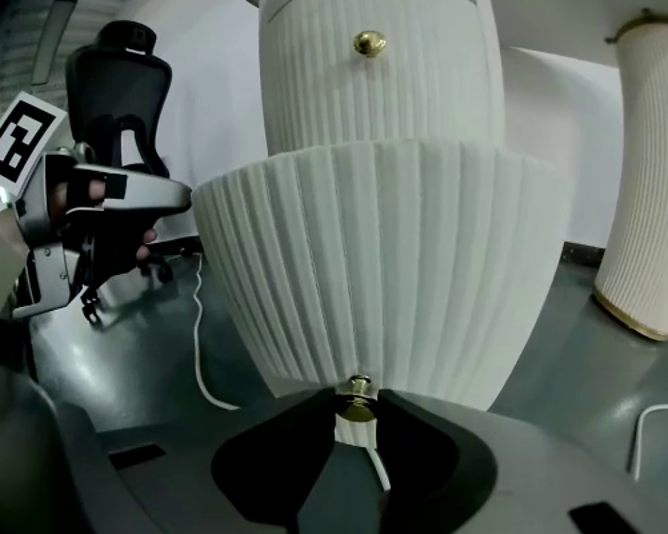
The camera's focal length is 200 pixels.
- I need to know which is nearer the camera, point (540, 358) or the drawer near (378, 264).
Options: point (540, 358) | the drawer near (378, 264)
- the drawer near (378, 264)
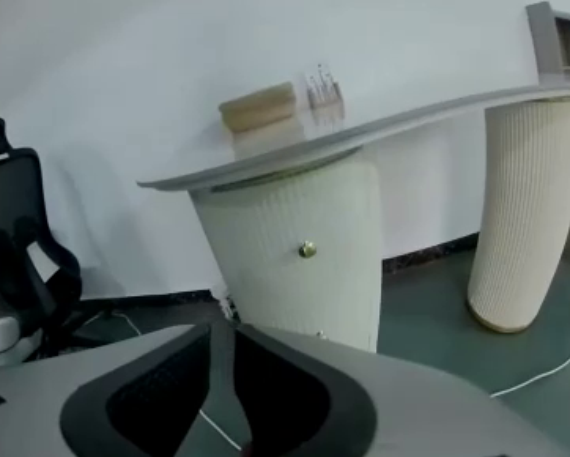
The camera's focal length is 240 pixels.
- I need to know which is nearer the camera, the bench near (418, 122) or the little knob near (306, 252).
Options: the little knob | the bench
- the bench
